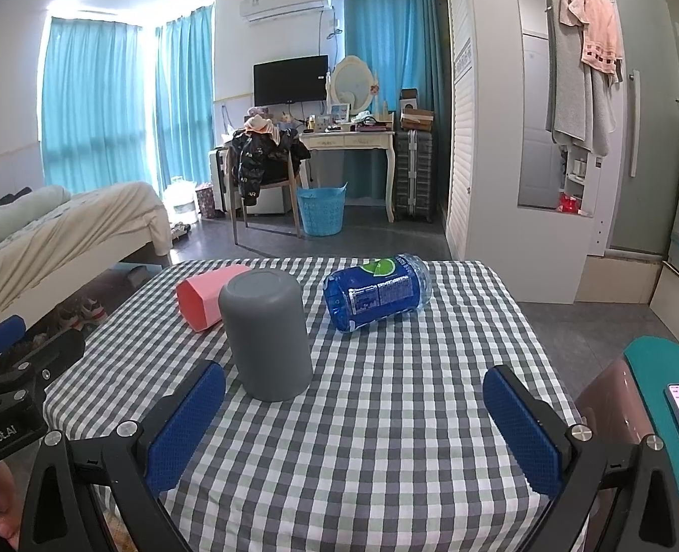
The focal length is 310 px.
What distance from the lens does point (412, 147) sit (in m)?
2.107

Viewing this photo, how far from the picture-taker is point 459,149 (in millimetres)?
1504

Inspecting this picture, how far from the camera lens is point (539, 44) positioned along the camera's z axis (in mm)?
760

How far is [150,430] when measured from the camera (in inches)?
2.50

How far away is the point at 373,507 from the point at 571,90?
1.347 m

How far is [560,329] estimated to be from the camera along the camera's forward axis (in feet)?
3.440

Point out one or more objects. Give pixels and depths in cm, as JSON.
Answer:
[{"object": "grey cup", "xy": [268, 333], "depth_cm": 22.9}]

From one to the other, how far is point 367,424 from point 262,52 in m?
3.205

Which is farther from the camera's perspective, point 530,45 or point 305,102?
point 305,102

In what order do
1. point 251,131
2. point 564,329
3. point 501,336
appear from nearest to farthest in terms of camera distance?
point 501,336 < point 564,329 < point 251,131

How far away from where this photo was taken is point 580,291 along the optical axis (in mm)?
1175

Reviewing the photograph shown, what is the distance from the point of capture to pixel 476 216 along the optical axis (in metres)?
1.145

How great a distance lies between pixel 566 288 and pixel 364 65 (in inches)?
88.66

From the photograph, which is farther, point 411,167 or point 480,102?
point 411,167

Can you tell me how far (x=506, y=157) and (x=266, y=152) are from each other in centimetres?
132.5

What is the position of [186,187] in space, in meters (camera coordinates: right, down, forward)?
(-1.494, -0.854, 2.679)

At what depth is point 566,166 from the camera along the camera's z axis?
3.185ft

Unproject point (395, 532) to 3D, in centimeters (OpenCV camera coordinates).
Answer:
(3.2, 16.2, 14.5)
